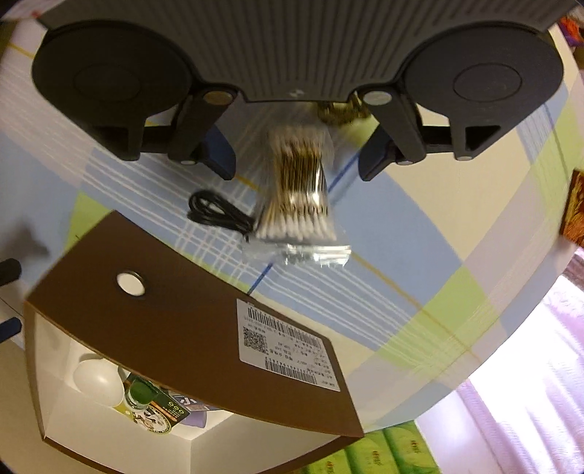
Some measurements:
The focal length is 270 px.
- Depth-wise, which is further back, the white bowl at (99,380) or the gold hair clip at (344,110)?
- The white bowl.
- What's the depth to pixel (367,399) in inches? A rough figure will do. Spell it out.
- Fourteen inches.
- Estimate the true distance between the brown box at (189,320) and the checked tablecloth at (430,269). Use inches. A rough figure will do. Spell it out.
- Nine inches.
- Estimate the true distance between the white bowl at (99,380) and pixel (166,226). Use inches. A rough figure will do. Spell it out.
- Nine inches.
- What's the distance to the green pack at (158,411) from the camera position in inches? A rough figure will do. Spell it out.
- Eleven inches.
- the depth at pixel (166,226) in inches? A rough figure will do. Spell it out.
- Eight inches.
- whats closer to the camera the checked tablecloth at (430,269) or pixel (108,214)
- Pixel (108,214).
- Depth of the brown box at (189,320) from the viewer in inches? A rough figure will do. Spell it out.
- Six inches.
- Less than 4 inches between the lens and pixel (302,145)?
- No.
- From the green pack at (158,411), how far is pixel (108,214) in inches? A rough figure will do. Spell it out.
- Eleven inches.
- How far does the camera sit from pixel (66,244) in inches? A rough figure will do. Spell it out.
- Seven inches.
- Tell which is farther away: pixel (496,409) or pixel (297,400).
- Pixel (496,409).
